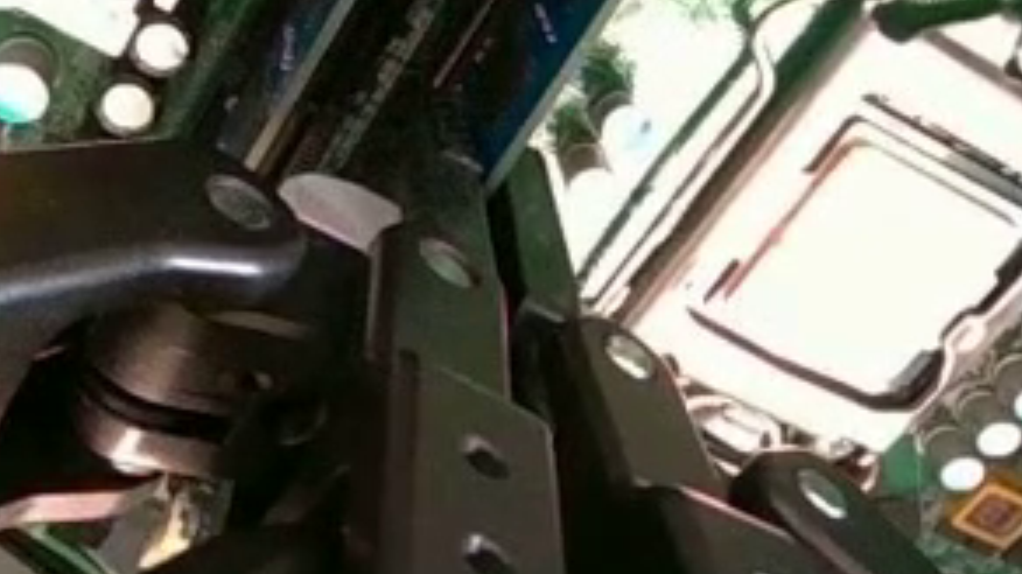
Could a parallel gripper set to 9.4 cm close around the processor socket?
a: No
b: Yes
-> b
